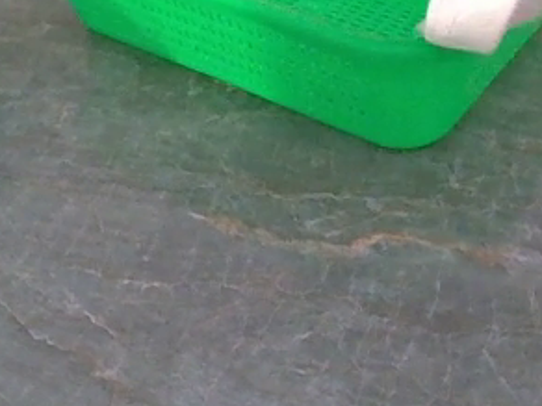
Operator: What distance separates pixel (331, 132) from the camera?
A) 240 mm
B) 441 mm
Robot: B
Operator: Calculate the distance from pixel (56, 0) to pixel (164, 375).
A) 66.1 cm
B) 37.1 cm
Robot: B
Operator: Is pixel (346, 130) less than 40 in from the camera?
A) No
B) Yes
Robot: B
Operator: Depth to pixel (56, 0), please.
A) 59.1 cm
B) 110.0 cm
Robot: A
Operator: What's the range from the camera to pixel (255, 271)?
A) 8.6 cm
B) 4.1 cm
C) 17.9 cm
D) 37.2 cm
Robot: D
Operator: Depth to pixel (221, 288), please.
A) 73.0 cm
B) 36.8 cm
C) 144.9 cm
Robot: B
